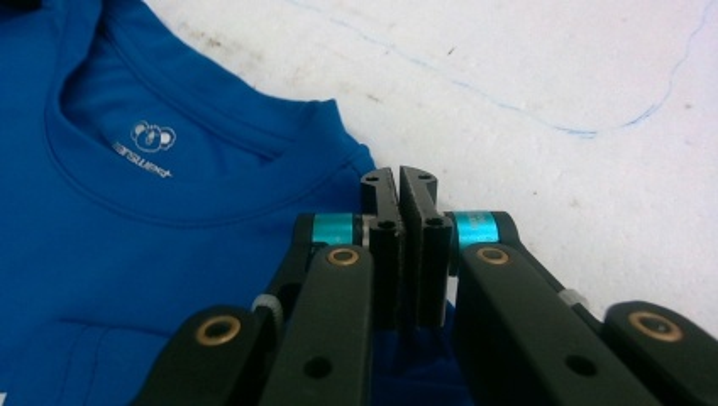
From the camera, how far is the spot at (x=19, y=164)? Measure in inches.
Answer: approx. 5.3 in
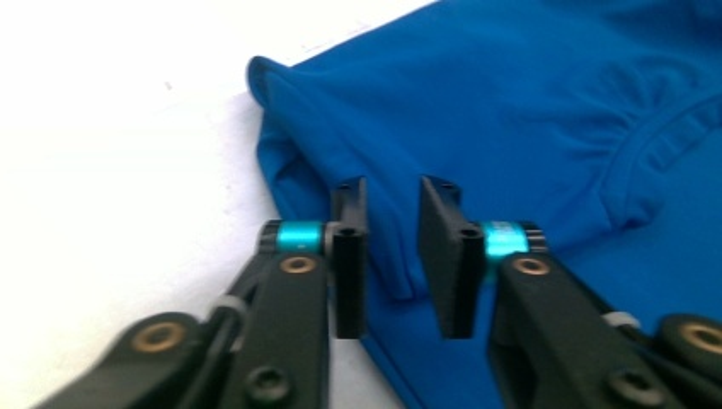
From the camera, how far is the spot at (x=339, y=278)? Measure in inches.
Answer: approx. 3.1 in
